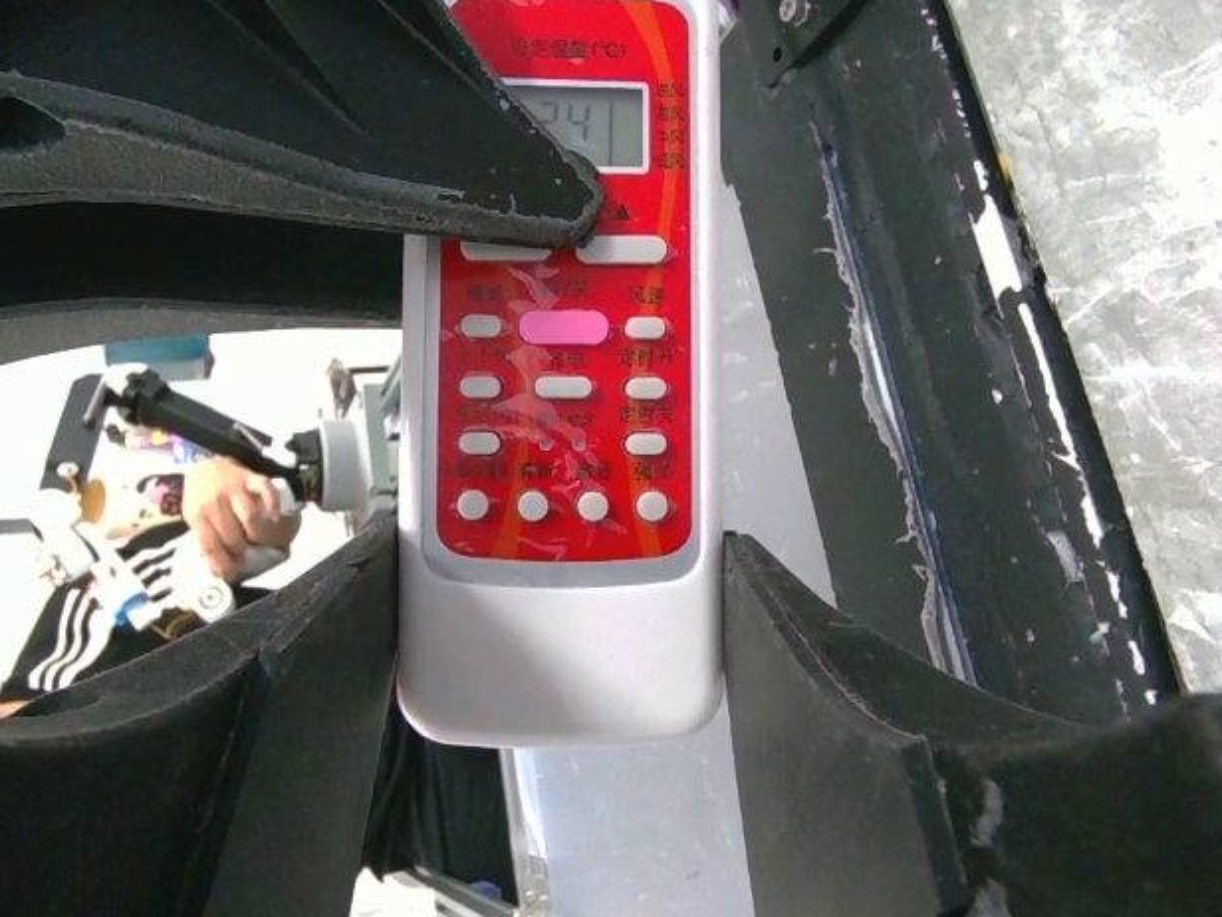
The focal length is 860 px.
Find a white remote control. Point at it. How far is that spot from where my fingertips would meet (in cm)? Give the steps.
Where the fingertips would meet: pixel (563, 545), depth ≈ 14.9 cm
White remote control: pixel (560, 489), depth ≈ 13.8 cm
Ahead = object depth − fingertip depth = 13.8 − 14.9 = -1.1 cm
Right of the fingertips ≈ 0.0 cm
Down from the fingertips ≈ -1.0 cm
Straight-line distance = √(ahead² + right² + down²) = √((-1.1)² + 0.0² + (-1.0)²) = 1.5 cm
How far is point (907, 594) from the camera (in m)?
0.315
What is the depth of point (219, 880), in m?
0.074
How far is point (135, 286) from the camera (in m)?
0.130
